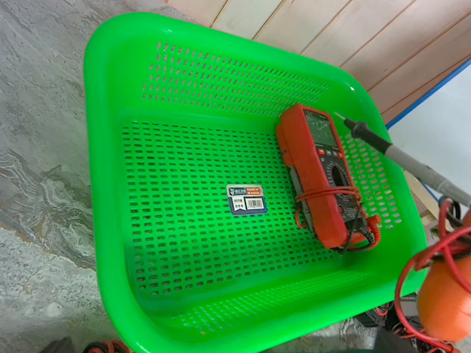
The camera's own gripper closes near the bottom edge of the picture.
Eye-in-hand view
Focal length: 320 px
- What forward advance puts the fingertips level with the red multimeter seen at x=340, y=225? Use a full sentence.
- In the gripper's forward direction, the gap from the tips to the red multimeter seen at x=340, y=225 measures 223 millimeters.
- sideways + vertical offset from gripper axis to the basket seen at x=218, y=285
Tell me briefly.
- Move 6 millimeters to the left and 153 millimeters down.
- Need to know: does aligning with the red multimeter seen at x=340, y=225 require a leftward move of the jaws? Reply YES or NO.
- NO
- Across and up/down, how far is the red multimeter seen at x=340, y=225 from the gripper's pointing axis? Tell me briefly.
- It's 128 millimeters to the right and 121 millimeters down.
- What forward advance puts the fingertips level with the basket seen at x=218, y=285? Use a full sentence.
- The fingertips would draw even with the basket seen at x=218, y=285 after a forward move of 172 millimeters.
